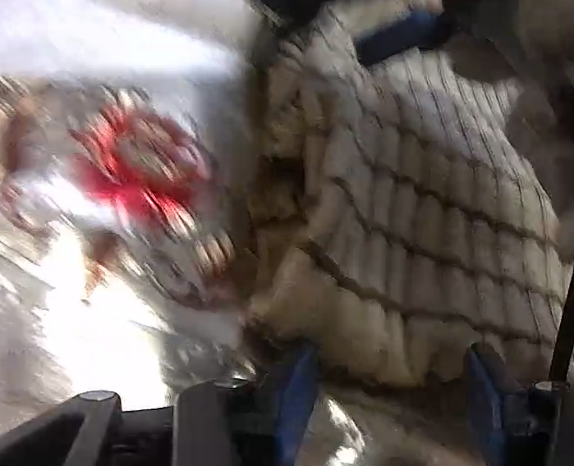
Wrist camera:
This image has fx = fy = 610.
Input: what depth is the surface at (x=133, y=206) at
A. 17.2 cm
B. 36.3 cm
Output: A. 17.2 cm
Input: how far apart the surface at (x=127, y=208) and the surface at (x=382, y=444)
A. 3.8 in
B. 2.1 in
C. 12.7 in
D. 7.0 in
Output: A. 3.8 in
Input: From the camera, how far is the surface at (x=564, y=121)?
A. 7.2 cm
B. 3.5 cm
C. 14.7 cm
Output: C. 14.7 cm
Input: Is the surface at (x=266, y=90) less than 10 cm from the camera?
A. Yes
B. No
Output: B. No
